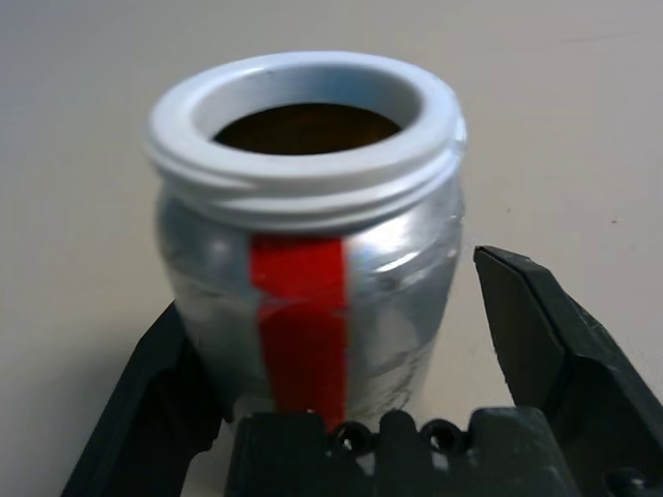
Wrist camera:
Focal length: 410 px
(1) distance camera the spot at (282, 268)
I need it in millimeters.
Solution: 72 millimeters
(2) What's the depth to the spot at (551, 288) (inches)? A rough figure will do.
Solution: 4 inches
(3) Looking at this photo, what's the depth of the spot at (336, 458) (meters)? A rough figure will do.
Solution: 0.06 meters
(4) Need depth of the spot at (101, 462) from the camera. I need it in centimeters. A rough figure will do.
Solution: 6 centimeters
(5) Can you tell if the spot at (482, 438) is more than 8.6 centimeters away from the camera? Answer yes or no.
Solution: no
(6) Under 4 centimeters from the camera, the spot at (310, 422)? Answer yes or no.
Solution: no
